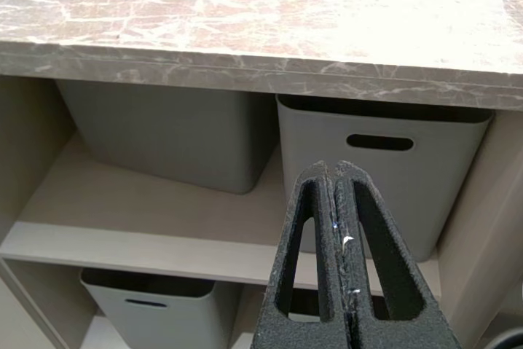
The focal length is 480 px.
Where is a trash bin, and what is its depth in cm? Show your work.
Pixel: (170, 312)
Opposite edges: (100, 307), (233, 322)
Apparent size = √((233 - 100)² + (322 - 307)²) = 134 px
Actual size ≈ 27.0 cm
Depth = focal length × actual size / apparent size = 480 × 27.0 / 134 = 96.7 cm
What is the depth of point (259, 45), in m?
0.415
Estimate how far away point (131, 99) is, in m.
0.756
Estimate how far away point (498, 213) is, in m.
0.517
